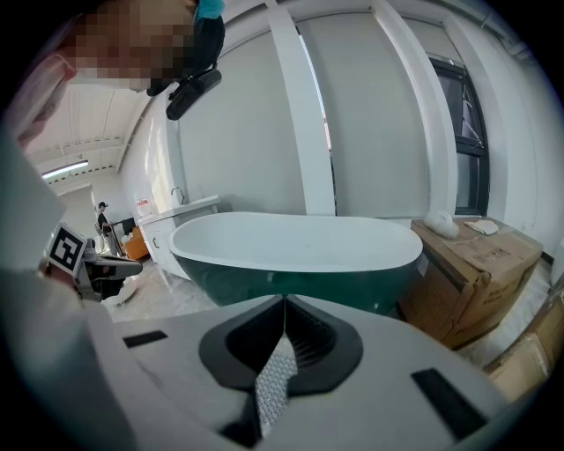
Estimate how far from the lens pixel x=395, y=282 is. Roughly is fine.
33 centimetres
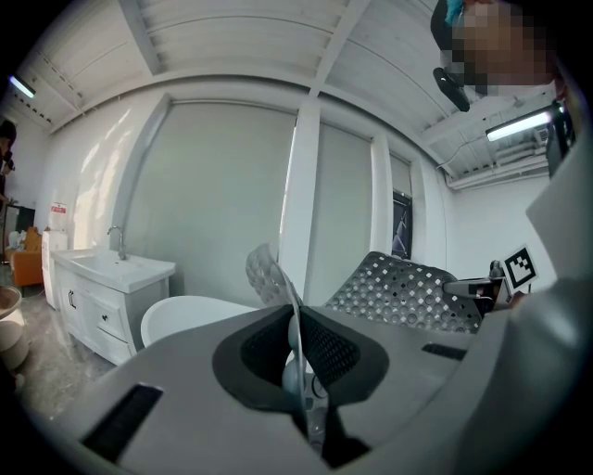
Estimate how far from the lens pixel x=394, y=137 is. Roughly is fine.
139 centimetres
